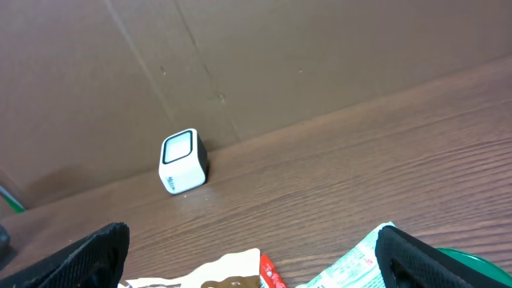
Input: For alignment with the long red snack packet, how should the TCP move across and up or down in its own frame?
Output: 2.0 cm to the right and 17.1 cm down
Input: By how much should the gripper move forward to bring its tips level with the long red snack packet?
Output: 11.9 cm
